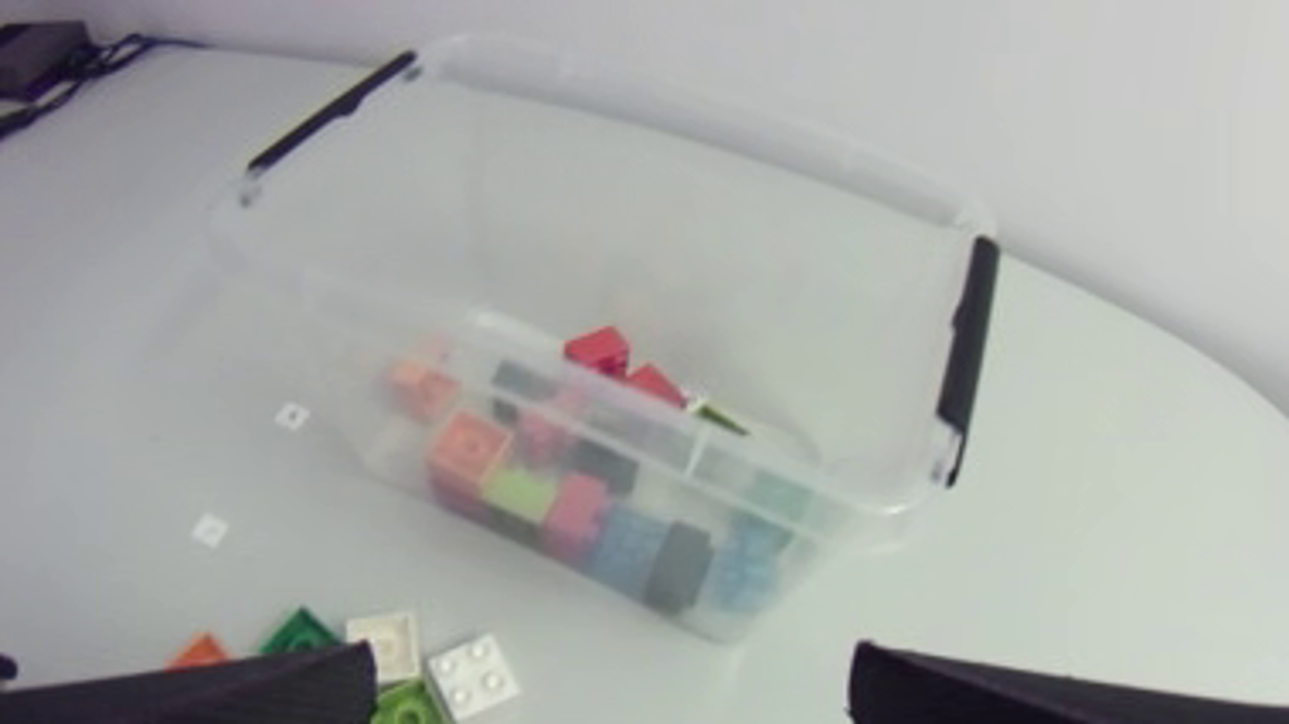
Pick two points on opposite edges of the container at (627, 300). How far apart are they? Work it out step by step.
Physical span ≈ 22.6 cm
Edges: (494, 530), (702, 98)
Span in pixels = sqrt((702 - 494)^2 + (530 - 98)^2) = 479 px
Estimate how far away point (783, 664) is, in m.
0.362
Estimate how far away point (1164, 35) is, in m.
0.376
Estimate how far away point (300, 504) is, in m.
0.392
